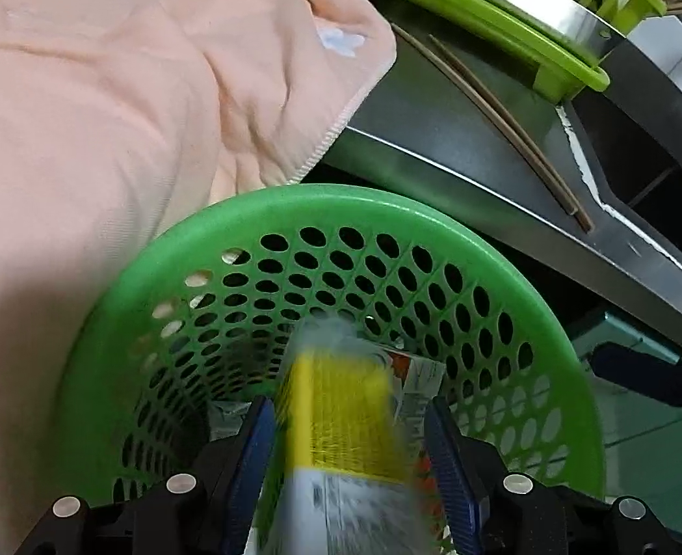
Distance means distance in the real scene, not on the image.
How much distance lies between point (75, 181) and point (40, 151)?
27 millimetres

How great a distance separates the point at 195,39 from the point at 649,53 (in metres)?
0.730

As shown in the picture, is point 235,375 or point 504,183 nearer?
point 504,183

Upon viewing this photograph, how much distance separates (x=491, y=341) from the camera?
248 mm

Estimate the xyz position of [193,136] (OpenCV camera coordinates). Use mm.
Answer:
(-68, -66, 169)

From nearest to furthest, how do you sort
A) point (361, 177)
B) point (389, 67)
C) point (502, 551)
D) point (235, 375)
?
point (502, 551), point (361, 177), point (389, 67), point (235, 375)

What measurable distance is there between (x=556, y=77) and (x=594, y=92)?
0.331 meters

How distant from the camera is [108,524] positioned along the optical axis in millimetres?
63

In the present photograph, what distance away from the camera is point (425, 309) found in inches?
10.48

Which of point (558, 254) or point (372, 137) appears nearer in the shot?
point (372, 137)

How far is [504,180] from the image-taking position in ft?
0.747

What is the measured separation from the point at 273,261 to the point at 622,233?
0.264 metres

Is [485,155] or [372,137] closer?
[372,137]

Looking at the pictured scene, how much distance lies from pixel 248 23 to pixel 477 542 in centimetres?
28.5

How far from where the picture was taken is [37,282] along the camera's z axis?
105mm

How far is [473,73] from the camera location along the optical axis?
0.312 meters

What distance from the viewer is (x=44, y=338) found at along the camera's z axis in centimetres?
10.5

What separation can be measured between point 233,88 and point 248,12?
3.91 inches

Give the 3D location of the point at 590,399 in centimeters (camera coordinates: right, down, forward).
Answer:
(14.4, 6.8, 19.2)

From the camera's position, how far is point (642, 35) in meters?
0.447

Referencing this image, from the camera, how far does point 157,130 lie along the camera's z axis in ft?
0.500

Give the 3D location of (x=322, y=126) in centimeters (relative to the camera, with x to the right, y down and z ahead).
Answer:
(-1.0, -7.7, 19.6)

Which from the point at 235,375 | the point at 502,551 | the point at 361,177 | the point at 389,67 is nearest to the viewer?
the point at 502,551
